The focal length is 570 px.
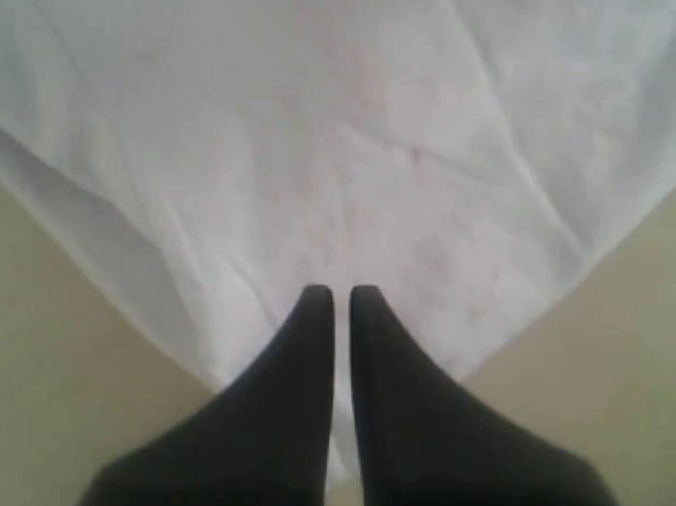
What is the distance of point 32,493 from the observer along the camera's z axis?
0.584 feet

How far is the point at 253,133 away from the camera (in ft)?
0.521

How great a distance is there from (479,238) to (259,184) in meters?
0.073

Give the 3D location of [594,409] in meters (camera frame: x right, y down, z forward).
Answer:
(0.098, 0.060, 0.222)

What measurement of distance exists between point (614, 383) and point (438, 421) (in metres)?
0.180

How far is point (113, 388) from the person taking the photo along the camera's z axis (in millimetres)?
173

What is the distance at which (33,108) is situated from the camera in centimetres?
14.4

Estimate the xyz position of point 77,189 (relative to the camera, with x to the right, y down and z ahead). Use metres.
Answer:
(-0.070, -0.017, 0.153)

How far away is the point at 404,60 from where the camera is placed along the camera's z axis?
0.161m

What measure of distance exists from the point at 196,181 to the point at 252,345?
0.055 m

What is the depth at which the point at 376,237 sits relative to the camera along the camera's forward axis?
0.580ft

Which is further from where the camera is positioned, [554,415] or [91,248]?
[554,415]

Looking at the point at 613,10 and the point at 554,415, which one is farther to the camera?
the point at 554,415

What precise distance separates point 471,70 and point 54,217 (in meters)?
0.125

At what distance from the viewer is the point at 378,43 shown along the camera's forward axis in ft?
0.518

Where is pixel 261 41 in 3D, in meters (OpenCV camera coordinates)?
(-0.021, -0.057, 0.151)

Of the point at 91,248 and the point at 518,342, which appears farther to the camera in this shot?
the point at 518,342

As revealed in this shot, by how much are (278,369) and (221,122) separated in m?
0.092

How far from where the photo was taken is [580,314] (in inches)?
8.12

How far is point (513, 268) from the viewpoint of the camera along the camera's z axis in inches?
7.42

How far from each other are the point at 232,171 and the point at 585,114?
4.48 inches
